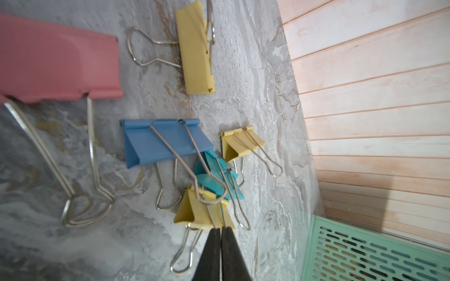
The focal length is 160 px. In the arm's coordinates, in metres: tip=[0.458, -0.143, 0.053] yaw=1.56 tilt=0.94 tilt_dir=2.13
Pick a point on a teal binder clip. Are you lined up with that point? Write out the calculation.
Teal binder clip: at (216, 163)
Where the gripper would land if lowered straight down: (218, 231)
Gap right in the picture ≈ 0.024 m
Gap up in the picture ≈ 0.034 m
Picture right, in the arm's axes = (cos(yaw), sin(yaw)) = (cos(1.56), sin(1.56)) = (0.011, 1.000)
Picture up, in the arm's axes = (-sin(yaw), cos(yaw)) = (-1.000, 0.011)
Move = gap right × picture right + gap up × picture up = 0.024 × (0.011, 1.000) + 0.034 × (-1.000, 0.011) = (-0.034, 0.024) m
Target = tip + move = (0.458, -0.143) + (-0.034, 0.024) = (0.424, -0.119) m
Distance to move = √((-0.034)² + 0.024²) = 0.042 m
Lined up (within 0.02 m)? 0.042 ≥ 0.02, so no
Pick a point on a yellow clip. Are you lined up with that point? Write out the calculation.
Yellow clip: at (191, 24)
Where the gripper would land if lowered straight down: (218, 231)
Gap right in the picture ≈ -0.005 m
Gap up in the picture ≈ 0.123 m
Picture right, in the arm's axes = (cos(yaw), sin(yaw)) = (cos(1.56), sin(1.56)) = (0.011, 1.000)
Picture up, in the arm's axes = (-sin(yaw), cos(yaw)) = (-1.000, 0.011)
Move = gap right × picture right + gap up × picture up = -0.005 × (0.011, 1.000) + 0.123 × (-1.000, 0.011) = (-0.123, -0.004) m
Target = tip + move = (0.458, -0.143) + (-0.123, -0.004) = (0.335, -0.147) m
Distance to move = √((-0.123)² + (-0.004)²) = 0.123 m
Lined up (within 0.02 m)? 0.123 ≥ 0.02, so no
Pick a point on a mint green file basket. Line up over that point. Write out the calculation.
Mint green file basket: at (349, 254)
Where the gripper would land if lowered straight down: (218, 231)
Gap right in the picture ≈ 0.383 m
Gap up in the picture ≈ -0.190 m
Picture right, in the arm's axes = (cos(yaw), sin(yaw)) = (cos(1.56), sin(1.56)) = (0.011, 1.000)
Picture up, in the arm's axes = (-sin(yaw), cos(yaw)) = (-1.000, 0.011)
Move = gap right × picture right + gap up × picture up = 0.383 × (0.011, 1.000) + (-0.190) × (-1.000, 0.011) = (0.194, 0.381) m
Target = tip + move = (0.458, -0.143) + (0.194, 0.381) = (0.652, 0.238) m
Distance to move = √(0.194² + 0.381²) = 0.428 m
Lined up before moving (within 0.02 m)? 0.428 ≥ 0.02, so no
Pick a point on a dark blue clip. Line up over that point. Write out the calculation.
Dark blue clip: at (146, 148)
Where the gripper would land if lowered straight down: (218, 231)
Gap right in the picture ≈ -0.035 m
Gap up in the picture ≈ 0.049 m
Picture right, in the arm's axes = (cos(yaw), sin(yaw)) = (cos(1.56), sin(1.56)) = (0.011, 1.000)
Picture up, in the arm's axes = (-sin(yaw), cos(yaw)) = (-1.000, 0.011)
Move = gap right × picture right + gap up × picture up = -0.035 × (0.011, 1.000) + 0.049 × (-1.000, 0.011) = (-0.049, -0.034) m
Target = tip + move = (0.458, -0.143) + (-0.049, -0.034) = (0.409, -0.177) m
Distance to move = √((-0.049)² + (-0.034)²) = 0.060 m
Lined up before moving (within 0.02 m)? 0.060 ≥ 0.02, so no
